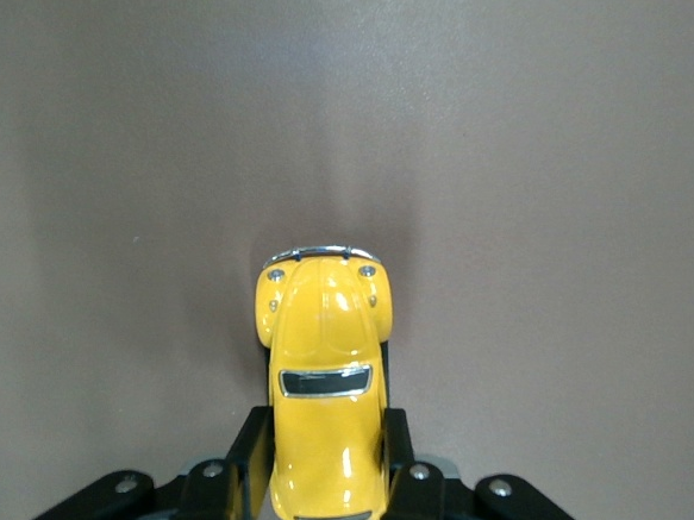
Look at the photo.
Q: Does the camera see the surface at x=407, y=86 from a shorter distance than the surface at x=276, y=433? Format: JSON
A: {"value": false}
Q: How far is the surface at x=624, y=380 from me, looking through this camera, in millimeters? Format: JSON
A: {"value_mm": 182}
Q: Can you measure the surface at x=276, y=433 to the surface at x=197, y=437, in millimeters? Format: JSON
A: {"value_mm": 50}
